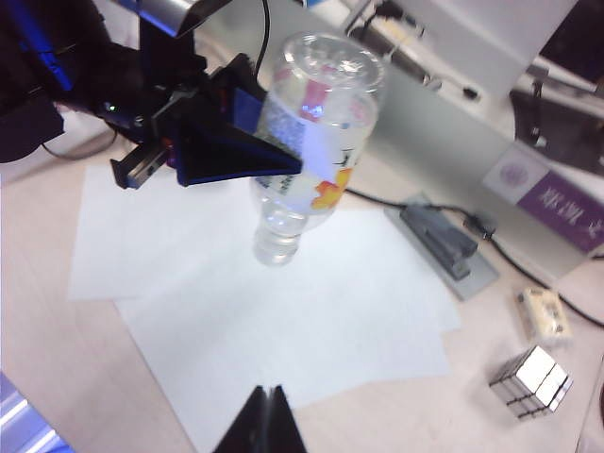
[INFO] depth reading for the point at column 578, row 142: 0.804 m.
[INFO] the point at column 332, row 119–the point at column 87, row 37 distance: 0.177 m.
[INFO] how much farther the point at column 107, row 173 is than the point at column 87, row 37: 0.322 m.
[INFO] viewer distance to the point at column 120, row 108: 0.298 m.
